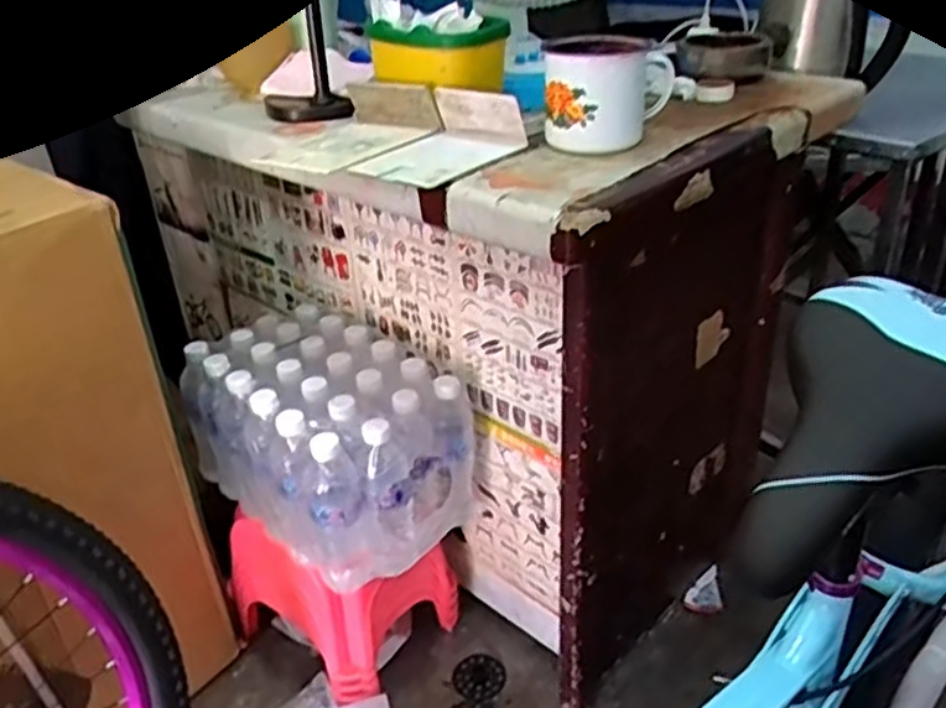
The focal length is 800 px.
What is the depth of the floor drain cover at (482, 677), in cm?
116.5
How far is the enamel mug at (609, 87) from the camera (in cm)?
79.1
